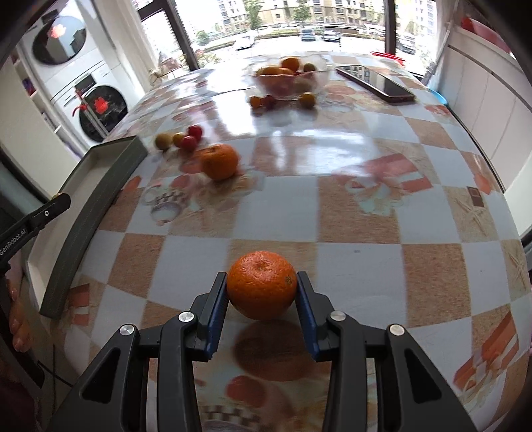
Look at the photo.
toward the orange at [261, 279], the camera-relative depth direction for the phone: closer
Vertical direction in the photo, the phone to the orange at [261, 279]: down.
To place the phone at the orange at [261, 279], the robot would have to move it horizontally to the left in the image.
In the photo, the red tomato at [195, 131] appears, relative to the phone, more to the left.
the depth move for the red tomato at [195, 131] to reach the orange at [261, 279], relative to the camera, is closer
